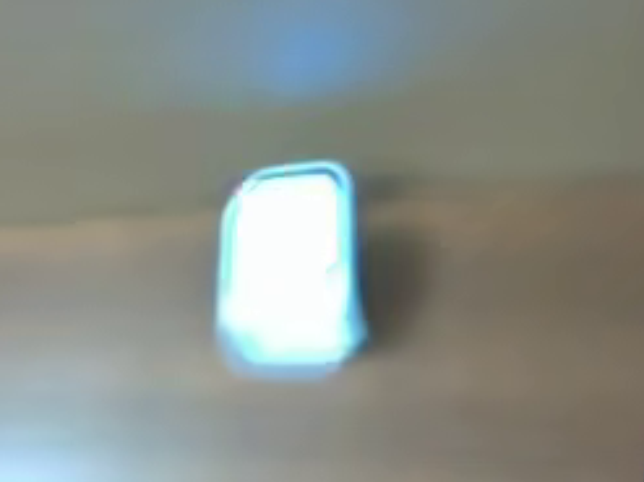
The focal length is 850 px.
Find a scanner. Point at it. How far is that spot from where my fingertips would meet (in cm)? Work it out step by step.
Where the fingertips would meet: at (232, 472), depth ≈ 9.5 cm
Scanner: at (295, 261), depth ≈ 61.8 cm
Ahead = object depth - fingertip depth = 61.8 - 9.5 = 52.3 cm
Right of the fingertips ≈ 4.5 cm
Down from the fingertips ≈ 3.8 cm
Straight-line distance = sqrt(ahead^2 + right^2 + down^2) = sqrt(52.3^2 + 4.5^2 + 3.8^2) = 52.6 cm
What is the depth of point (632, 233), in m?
0.623
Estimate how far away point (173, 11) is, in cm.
61.1
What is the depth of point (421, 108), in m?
0.643
